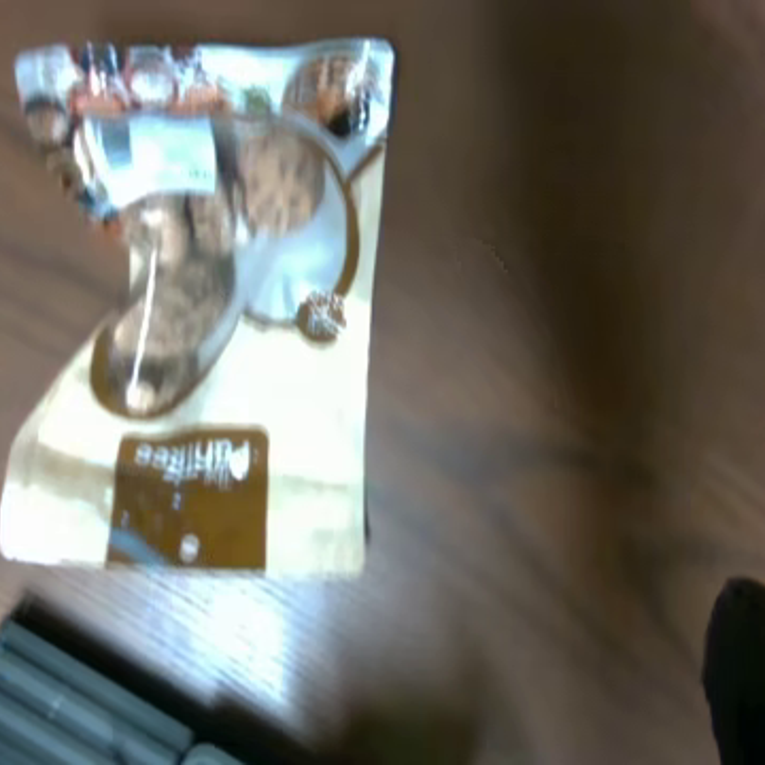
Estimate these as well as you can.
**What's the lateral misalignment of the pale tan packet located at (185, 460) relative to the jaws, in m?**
0.046 meters left

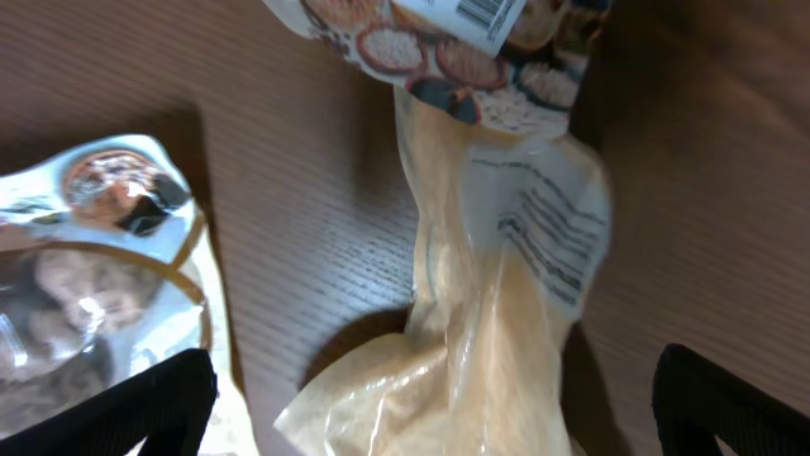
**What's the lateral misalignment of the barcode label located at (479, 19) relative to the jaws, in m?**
0.022 meters right

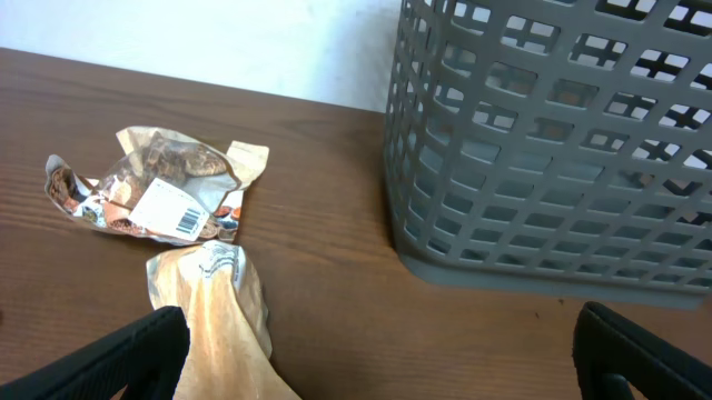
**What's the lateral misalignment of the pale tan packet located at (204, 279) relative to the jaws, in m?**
0.092 meters left

